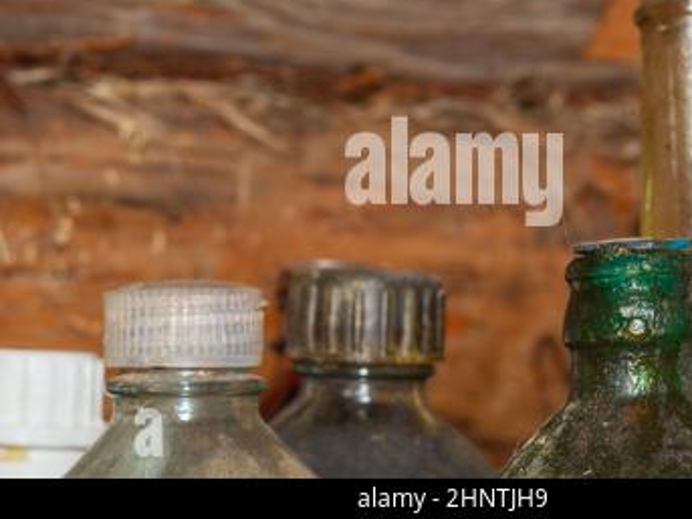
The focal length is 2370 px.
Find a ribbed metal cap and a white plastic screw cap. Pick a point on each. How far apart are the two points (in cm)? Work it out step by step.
Ribbed metal cap: pixel (362, 316), depth ~ 51.7 cm
White plastic screw cap: pixel (184, 326), depth ~ 44.2 cm
Offset across the image ~ 3.0 cm
Depth offset = 51.7 - 44.2 = 7.5 cm
Distance = sqrt(offset across the image**2 + depth offset**2) = sqrt(3.0**2 + 7.5**2) = 8.1 cm
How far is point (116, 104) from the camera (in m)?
0.614
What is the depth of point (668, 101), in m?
0.495
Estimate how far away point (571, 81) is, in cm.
63.8
